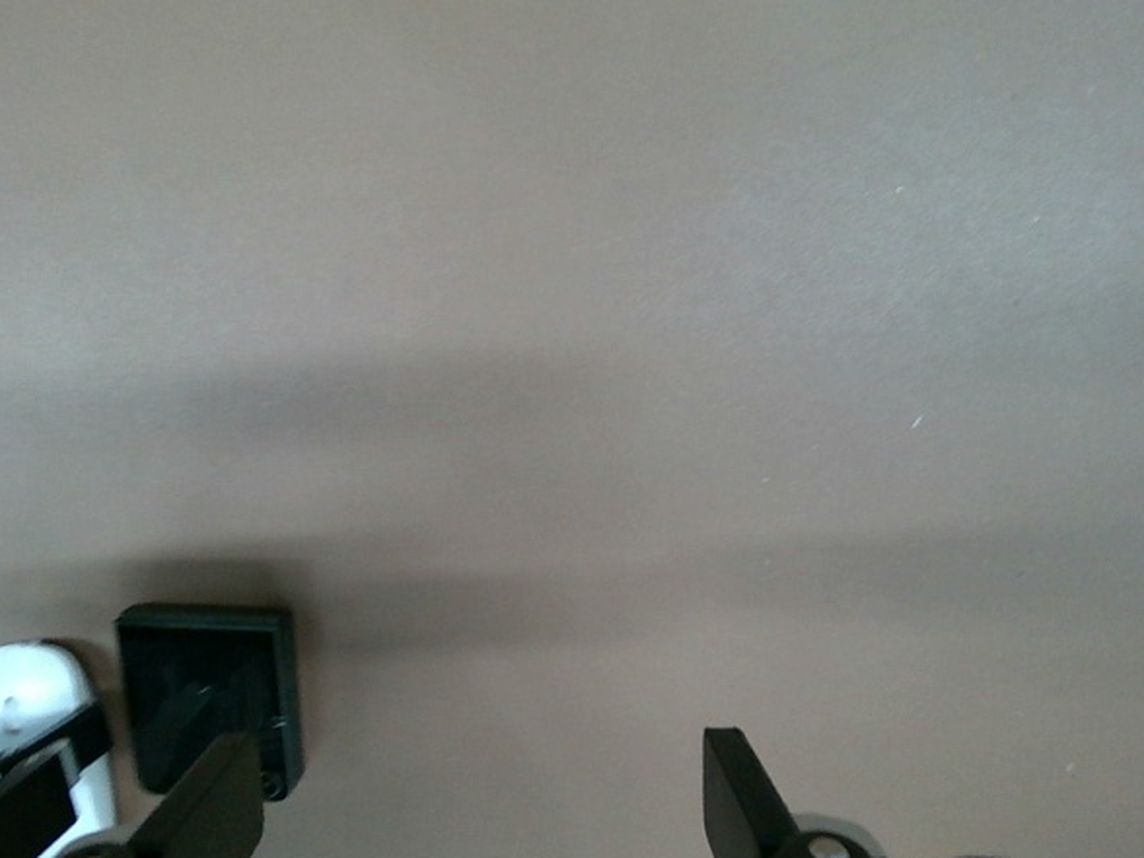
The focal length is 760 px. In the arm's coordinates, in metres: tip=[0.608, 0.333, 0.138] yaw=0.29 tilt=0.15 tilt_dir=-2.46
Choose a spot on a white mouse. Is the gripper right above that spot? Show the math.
White mouse: pixel (18, 689)
Where the gripper would land: (550, 560)
Error right in the picture ≈ -0.222 m
Error up in the picture ≈ -0.055 m
Picture right, in the arm's axes = (cos(yaw), sin(yaw)) = (cos(0.29), sin(0.29)) = (0.958, 0.286)
Picture up, in the arm's axes = (-sin(yaw), cos(yaw)) = (-0.286, 0.958)
Move = error right × picture right + error up × picture up = -0.222 × (0.958, 0.286) + (-0.055) × (-0.286, 0.958) = (-0.197, -0.116) m
Goal = tip + move = (0.608, 0.333) + (-0.197, -0.116) = (0.411, 0.217) m
Distance to move = √((-0.197)² + (-0.116)²) = 0.229 m
Lined up (within 0.02 m)? 0.229 ≥ 0.02, so no
